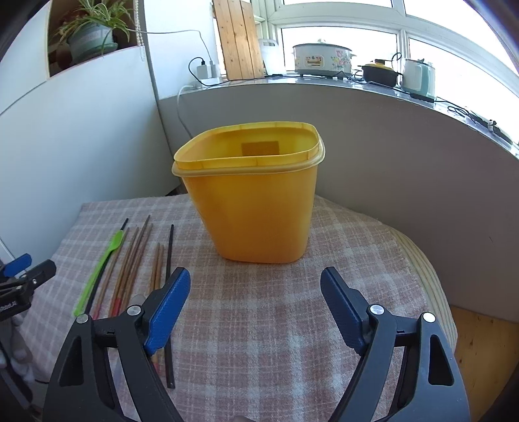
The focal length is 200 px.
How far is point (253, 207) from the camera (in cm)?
17.4
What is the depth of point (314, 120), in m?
0.305
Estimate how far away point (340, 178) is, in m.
0.341
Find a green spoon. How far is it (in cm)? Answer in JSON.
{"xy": [116, 241], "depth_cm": 29.0}
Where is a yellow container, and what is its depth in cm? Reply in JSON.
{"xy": [249, 178], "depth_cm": 15.1}
